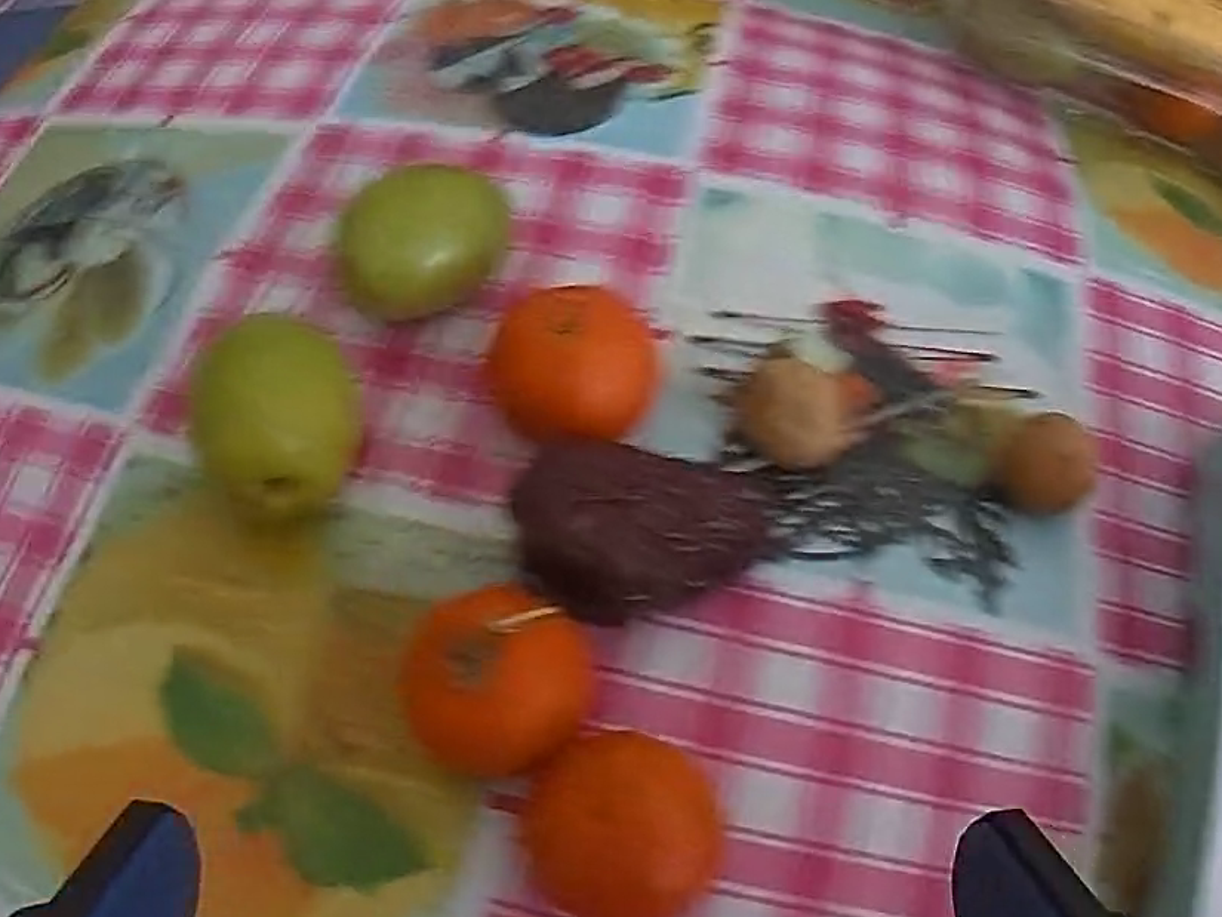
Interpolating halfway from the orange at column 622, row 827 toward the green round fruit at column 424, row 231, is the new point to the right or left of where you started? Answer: Left
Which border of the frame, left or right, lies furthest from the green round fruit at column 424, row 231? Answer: Right
